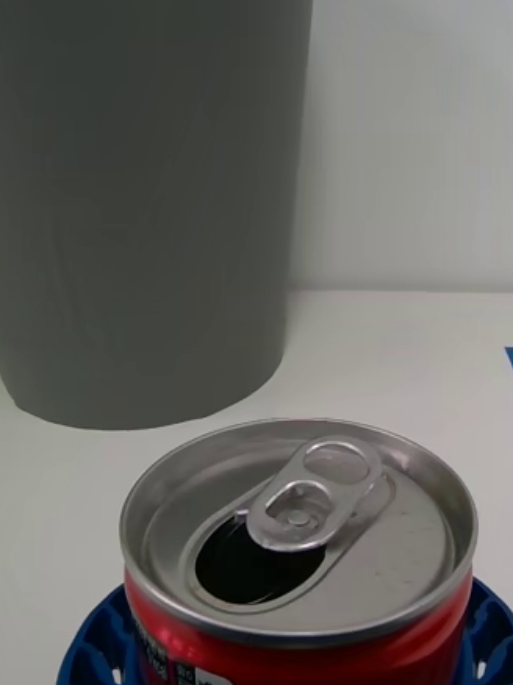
Pixel x=355, y=71: less than 21 centimetres from camera? -> Nope.
Pixel x=147, y=313: less than 40 centimetres from camera? -> Yep.
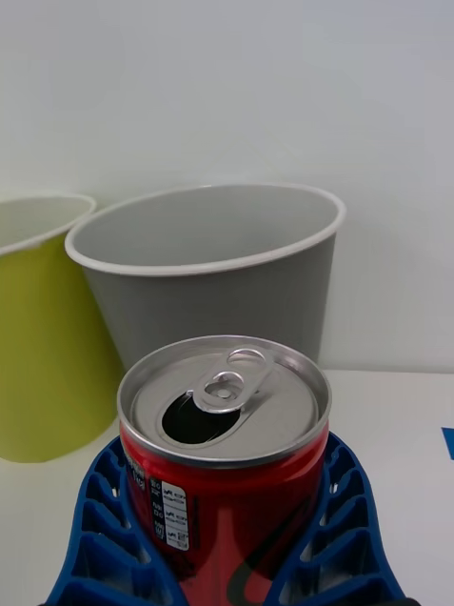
The gray bin located at x=212, y=272: less than 30 centimetres from camera? -> Yep.
Pixel x=55, y=213: less than 70 centimetres from camera? -> Yep.
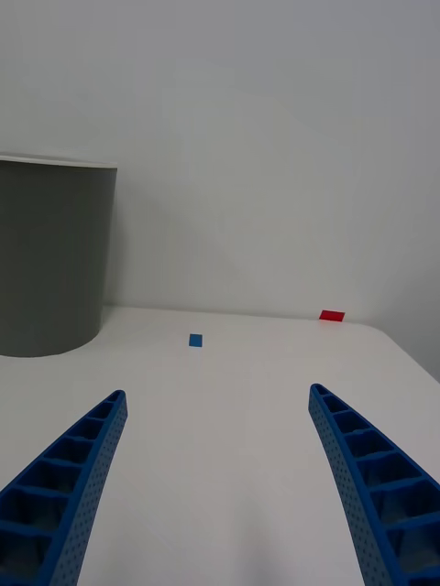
Pixel x=206, y=166: less than 20 centimetres from camera? -> Nope.
Pixel x=251, y=167: less than 40 centimetres from camera? -> Nope.
